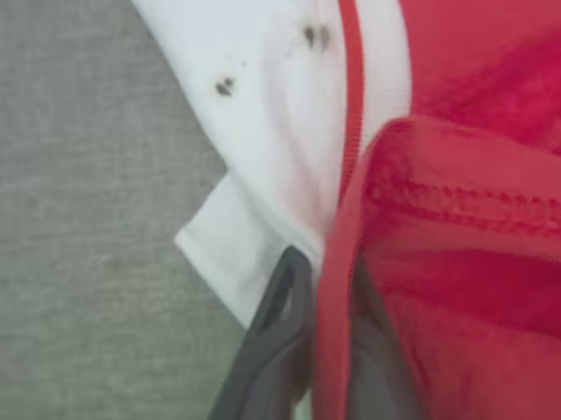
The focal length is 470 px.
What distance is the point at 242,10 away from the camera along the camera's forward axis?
109 millimetres

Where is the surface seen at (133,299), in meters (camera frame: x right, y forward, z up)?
(-0.032, 0.106, -0.019)

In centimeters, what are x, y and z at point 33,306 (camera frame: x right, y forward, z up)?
(-5.3, 10.8, -2.1)

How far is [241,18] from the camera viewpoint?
10.7 cm

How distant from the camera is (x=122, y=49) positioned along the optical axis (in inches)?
4.84

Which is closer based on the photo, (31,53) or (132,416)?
(132,416)

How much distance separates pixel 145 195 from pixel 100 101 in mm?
27

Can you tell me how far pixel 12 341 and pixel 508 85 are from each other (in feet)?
0.414

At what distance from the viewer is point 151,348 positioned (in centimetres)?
10.4

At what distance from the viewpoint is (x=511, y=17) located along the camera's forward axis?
11.1cm

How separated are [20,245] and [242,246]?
5.0 centimetres

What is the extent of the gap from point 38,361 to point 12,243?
0.088ft

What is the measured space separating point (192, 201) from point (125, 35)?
48mm

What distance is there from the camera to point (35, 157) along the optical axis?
117mm

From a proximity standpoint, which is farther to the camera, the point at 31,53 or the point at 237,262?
the point at 31,53

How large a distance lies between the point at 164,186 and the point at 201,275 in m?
0.023

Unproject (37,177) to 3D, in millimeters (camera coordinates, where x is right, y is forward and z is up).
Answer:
(-55, 116, 7)

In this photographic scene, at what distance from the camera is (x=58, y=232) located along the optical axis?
112 millimetres

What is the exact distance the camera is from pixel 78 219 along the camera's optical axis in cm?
11.2

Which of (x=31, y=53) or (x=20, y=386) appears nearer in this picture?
(x=20, y=386)

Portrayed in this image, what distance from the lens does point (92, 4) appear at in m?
0.128
